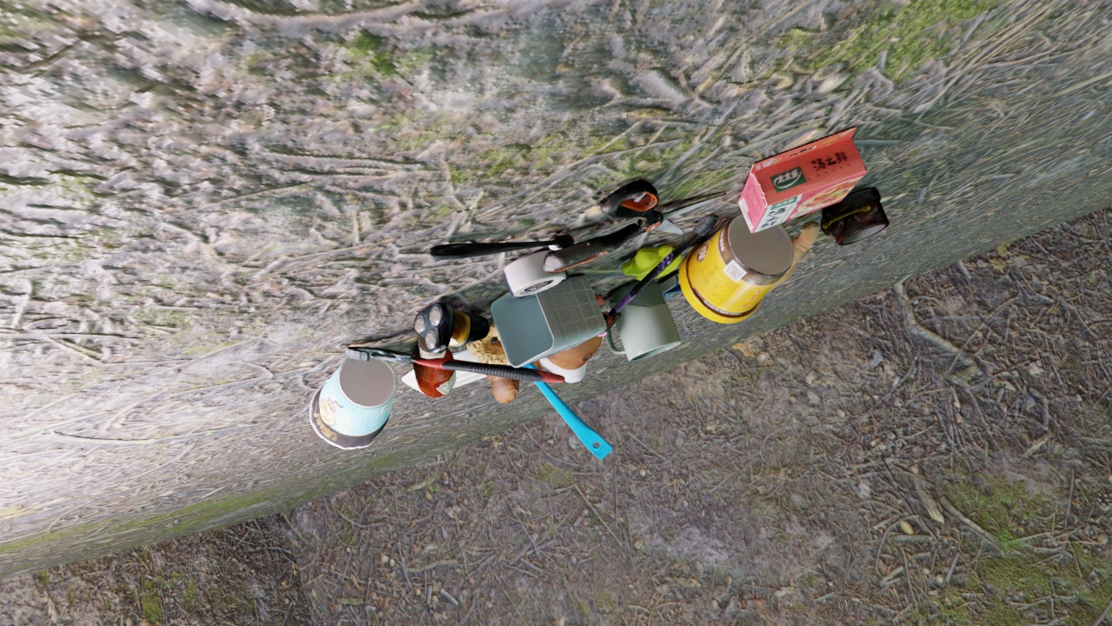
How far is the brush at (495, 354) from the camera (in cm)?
107.7
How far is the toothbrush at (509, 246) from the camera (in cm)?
77.5
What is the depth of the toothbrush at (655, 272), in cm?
98.8
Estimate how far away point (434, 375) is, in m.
1.08
